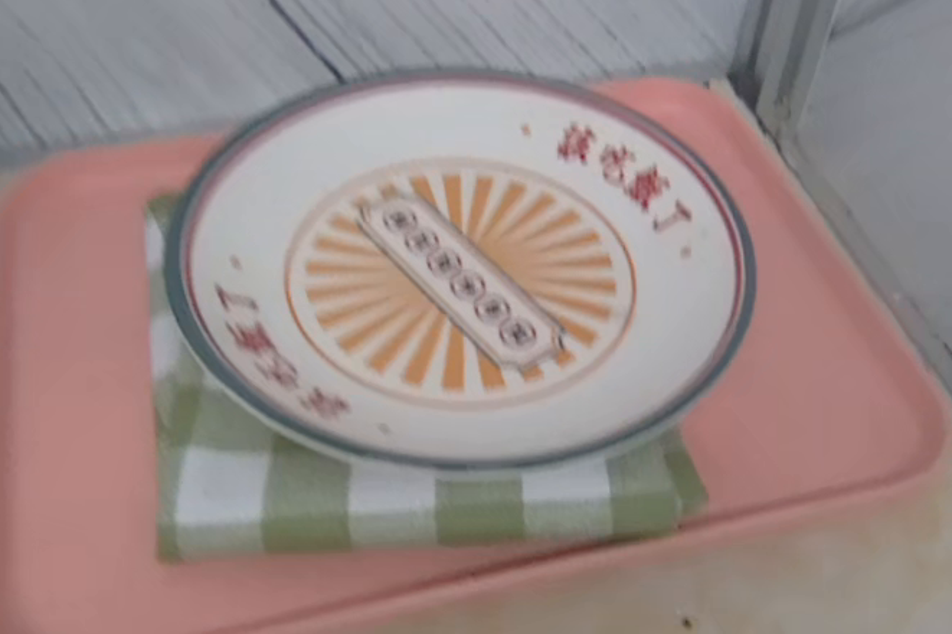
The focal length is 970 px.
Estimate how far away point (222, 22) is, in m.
0.401
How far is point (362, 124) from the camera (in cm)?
36.4
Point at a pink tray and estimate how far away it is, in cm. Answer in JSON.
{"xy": [78, 458], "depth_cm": 29.9}
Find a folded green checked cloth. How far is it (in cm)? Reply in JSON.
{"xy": [405, 509], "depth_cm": 27.2}
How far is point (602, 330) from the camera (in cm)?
31.1
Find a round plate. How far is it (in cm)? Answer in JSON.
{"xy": [467, 264], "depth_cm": 32.9}
